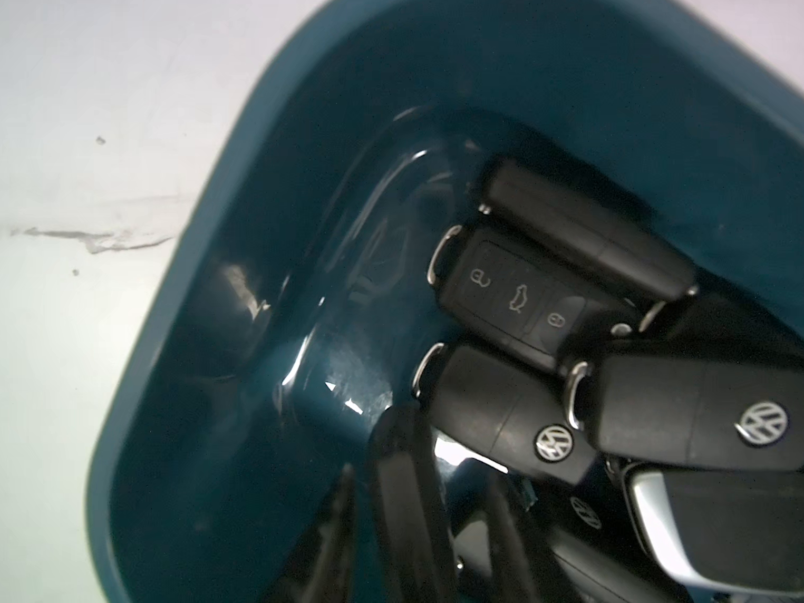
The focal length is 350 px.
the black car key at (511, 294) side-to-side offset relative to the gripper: right: 28 millimetres
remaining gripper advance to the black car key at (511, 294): 29 millimetres
